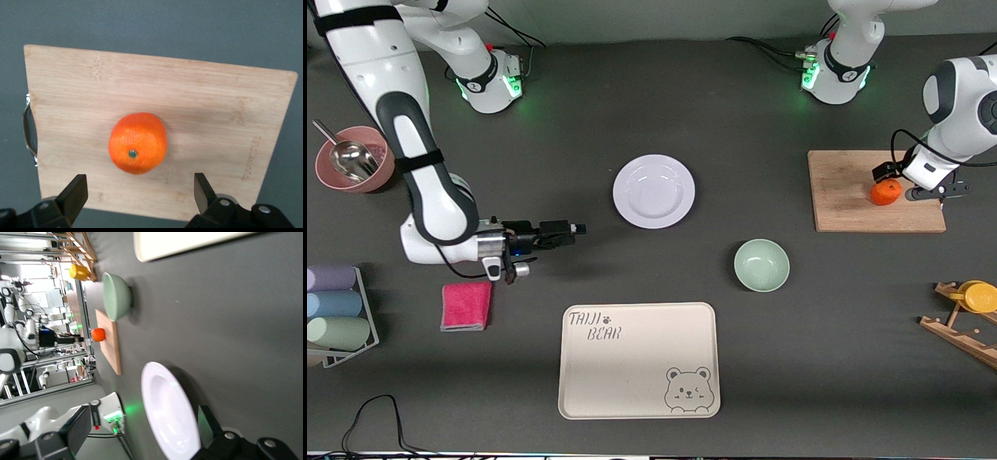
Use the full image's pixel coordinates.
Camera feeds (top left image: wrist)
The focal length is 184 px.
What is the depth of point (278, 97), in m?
0.221
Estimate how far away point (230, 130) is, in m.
0.237
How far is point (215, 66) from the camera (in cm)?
21.6
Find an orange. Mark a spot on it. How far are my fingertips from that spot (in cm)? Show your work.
Where the fingertips would meet: pixel (141, 185), depth: about 16.4 cm
Orange: pixel (138, 148), depth: about 19.3 cm
Ahead = object depth - fingertip depth = 19.3 - 16.4 = 2.9 cm
Right of the fingertips: about -0.5 cm
Down from the fingertips: about -2.8 cm
Total distance = sqrt(ahead^2 + right^2 + down^2) = sqrt(2.9^2 + (-0.5)^2 + (-2.8)^2) = 4.1 cm
